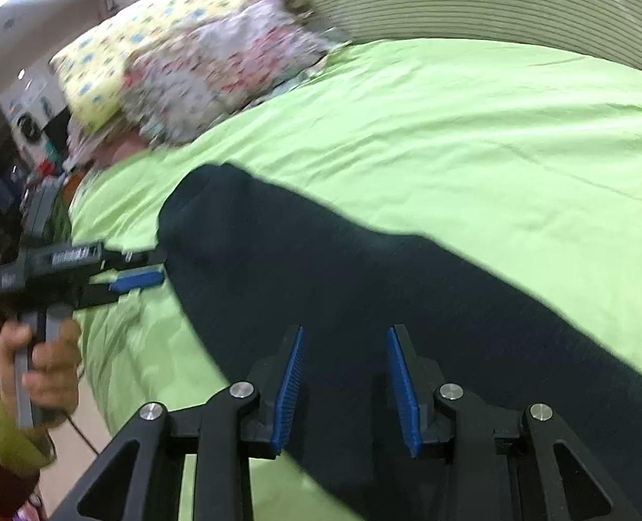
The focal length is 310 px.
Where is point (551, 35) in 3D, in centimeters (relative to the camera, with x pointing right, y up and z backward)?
(32.1, 32.5, -25.1)

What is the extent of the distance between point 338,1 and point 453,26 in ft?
0.710

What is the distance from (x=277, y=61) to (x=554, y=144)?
18.72 inches

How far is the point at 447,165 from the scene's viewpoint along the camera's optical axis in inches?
9.63

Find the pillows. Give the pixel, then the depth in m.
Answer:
(187, 55), 0.433 m

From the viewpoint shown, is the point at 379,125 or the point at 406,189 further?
the point at 379,125

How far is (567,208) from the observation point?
17.3 centimetres

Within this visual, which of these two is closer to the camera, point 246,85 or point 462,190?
point 462,190

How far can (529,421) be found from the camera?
2.38 inches

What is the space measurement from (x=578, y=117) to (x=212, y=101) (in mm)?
558

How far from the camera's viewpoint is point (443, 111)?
28.5 centimetres

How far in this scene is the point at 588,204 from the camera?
0.549ft

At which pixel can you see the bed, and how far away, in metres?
(497, 134), 0.244 metres

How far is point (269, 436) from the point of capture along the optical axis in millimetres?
68

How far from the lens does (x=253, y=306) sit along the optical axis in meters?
0.196

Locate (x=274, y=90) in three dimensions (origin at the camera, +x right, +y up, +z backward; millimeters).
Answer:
(-90, 306, -490)

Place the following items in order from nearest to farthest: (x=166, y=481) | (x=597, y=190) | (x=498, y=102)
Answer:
(x=166, y=481) < (x=597, y=190) < (x=498, y=102)

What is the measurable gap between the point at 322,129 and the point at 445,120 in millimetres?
145

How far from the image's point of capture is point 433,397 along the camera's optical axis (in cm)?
7.7

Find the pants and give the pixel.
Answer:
(347, 284)
